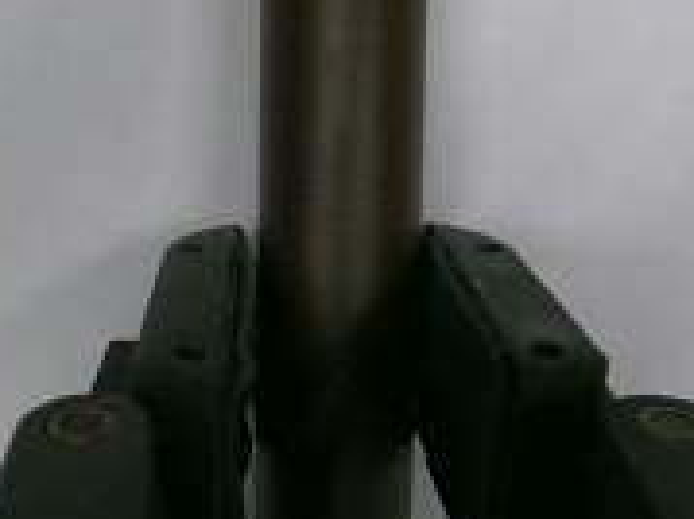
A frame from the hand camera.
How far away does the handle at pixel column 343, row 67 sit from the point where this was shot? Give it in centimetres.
roughly 8.3 centimetres
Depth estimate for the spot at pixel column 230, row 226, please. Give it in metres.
roughly 0.106 metres
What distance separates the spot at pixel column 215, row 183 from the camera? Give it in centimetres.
roughly 10.7 centimetres
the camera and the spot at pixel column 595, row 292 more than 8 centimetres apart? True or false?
true
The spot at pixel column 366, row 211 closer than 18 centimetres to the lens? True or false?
true
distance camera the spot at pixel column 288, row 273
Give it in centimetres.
roughly 8.5 centimetres
